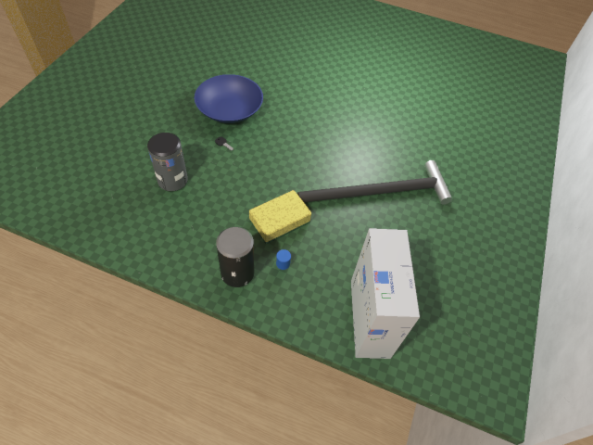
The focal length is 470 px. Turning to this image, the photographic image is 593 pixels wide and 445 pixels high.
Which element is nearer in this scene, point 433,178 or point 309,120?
point 433,178

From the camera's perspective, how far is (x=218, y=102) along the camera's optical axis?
3.926 feet

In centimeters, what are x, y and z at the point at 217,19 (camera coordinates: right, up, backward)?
(-23.8, 60.8, -140.4)

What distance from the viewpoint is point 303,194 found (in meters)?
1.019

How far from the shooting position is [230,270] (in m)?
0.852

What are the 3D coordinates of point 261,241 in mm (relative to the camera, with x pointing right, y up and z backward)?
(-72, -40, -975)

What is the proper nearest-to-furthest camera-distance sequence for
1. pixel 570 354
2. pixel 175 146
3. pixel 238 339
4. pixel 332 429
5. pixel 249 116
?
1. pixel 570 354
2. pixel 175 146
3. pixel 249 116
4. pixel 332 429
5. pixel 238 339

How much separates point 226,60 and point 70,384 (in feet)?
4.098

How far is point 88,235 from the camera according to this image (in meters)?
0.957

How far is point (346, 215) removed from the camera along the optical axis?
1.026 metres

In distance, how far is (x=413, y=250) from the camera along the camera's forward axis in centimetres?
98.5

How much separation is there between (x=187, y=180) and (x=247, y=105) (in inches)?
11.02

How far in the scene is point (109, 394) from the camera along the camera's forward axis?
165.7cm

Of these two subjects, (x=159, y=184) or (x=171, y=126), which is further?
(x=171, y=126)

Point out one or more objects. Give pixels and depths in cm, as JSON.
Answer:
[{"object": "can", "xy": [168, 161], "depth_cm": 95.0}, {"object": "bowl", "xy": [228, 98], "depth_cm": 120.7}, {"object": "cylinder", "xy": [283, 260], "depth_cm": 91.6}]

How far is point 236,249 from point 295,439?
1063 millimetres

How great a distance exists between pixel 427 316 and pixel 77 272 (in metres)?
1.534

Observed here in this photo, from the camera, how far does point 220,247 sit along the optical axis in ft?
2.686
